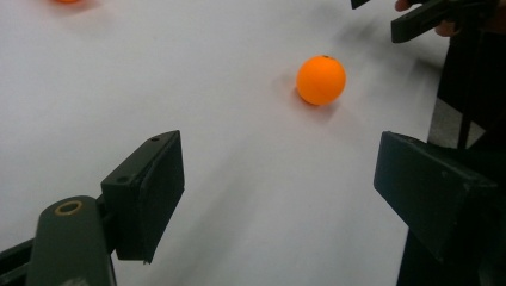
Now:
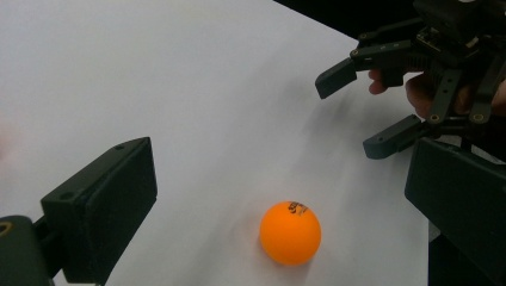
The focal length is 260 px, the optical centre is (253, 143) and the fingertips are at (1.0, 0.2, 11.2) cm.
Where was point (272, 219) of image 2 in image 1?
[308, 65]
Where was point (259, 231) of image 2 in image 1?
[296, 81]
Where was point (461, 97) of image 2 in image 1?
out of view
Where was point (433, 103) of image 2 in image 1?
out of view
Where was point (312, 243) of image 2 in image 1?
[338, 83]
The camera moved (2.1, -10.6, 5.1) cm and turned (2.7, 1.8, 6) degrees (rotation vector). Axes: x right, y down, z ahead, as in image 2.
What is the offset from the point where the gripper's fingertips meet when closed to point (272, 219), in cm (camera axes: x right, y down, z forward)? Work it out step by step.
Same point in image 1: (308, 65)
Lens distortion: small
With the camera's turn undone = (308, 65) rotated by (-2.7, -1.8, -6) degrees = (291, 74)
Disparity in y = 74 − 219 = -145 px
Pixels from centre = 74 − 143 = -69 px
Depth = (focal length × move down − pixels from centre × move ahead) / disparity = (260 × (-10.6) − (-69) × 5.1) / (-145) = (-2756 − (-351.9)) / (-145) = -2404.1 / (-145) = 16.6 cm
Right of the camera = (x − centre x) × depth / focal length = (272 − 253) × 16.6 / 260 = 1.2 cm
Down from the camera = (y − centre y) × depth / focal length = (219 − 143) × 16.6 / 260 = 4.9 cm
From the fingertips = (right, down, depth) − fingertips = (1.2, 4.9, 16.6) − (1.0, 0.2, 11.2) = (0.2, 4.7, 5.4) cm
Would closing now pinch that exact spot? no
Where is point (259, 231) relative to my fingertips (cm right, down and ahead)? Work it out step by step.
Same point in image 1: (296, 81)
Lens distortion: small
With the camera's turn undone = (296, 81) rotated by (-2.7, -1.8, -6) degrees = (281, 90)
Disparity in y = 90 − 231 = -141 px
Pixels from centre = 90 − 143 = -53 px
Depth = (focal length × move down − pixels from centre × move ahead) / disparity = (260 × (-10.6) − (-53) × 5.1) / (-141) = (-2756 − (-270.3)) / (-141) = -2485.7 / (-141) = 17.6 cm
Right of the camera = (x − centre x) × depth / focal length = (259 − 253) × 17.6 / 260 = 0.4 cm
Down from the camera = (y − centre y) × depth / focal length = (231 − 143) × 17.6 / 260 = 6.0 cm
From the fingertips = (right, down, depth) − fingertips = (0.4, 6.0, 17.6) − (1.0, 0.2, 11.2) = (-0.6, 5.8, 6.4) cm
Would closing now pinch that exact spot? no
